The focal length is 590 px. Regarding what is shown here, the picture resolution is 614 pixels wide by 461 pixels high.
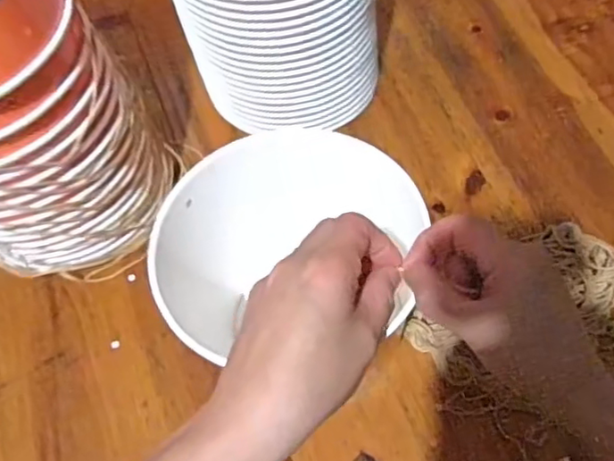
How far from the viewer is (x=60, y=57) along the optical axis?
0.425 metres

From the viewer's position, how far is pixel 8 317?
52.1 centimetres

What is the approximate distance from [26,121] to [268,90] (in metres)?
0.192

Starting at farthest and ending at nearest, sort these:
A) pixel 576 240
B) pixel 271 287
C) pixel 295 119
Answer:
1. pixel 295 119
2. pixel 576 240
3. pixel 271 287

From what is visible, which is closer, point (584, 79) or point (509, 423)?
point (509, 423)

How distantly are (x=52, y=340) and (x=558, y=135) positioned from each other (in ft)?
1.562

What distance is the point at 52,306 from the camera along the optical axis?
1.706ft

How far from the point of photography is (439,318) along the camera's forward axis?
11.86 inches

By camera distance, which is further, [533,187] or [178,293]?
[533,187]

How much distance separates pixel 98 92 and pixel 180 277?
146mm

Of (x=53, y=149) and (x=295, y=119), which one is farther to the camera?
(x=295, y=119)

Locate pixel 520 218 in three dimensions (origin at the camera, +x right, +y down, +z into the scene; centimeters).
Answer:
(19.0, -1.1, 49.6)

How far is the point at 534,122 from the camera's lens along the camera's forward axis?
0.550 metres

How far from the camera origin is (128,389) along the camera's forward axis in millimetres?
473

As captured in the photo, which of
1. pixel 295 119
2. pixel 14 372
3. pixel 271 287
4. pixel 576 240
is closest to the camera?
pixel 271 287

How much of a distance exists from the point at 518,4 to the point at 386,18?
0.147 m

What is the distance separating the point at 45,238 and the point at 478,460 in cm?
36.0

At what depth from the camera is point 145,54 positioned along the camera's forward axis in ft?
2.132

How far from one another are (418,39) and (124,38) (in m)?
0.300

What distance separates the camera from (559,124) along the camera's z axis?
543mm

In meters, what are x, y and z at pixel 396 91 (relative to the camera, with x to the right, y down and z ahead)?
(0.092, -0.136, 0.584)

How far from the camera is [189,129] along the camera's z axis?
0.597m

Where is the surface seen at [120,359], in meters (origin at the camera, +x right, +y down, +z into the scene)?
(-0.141, 0.103, 0.487)
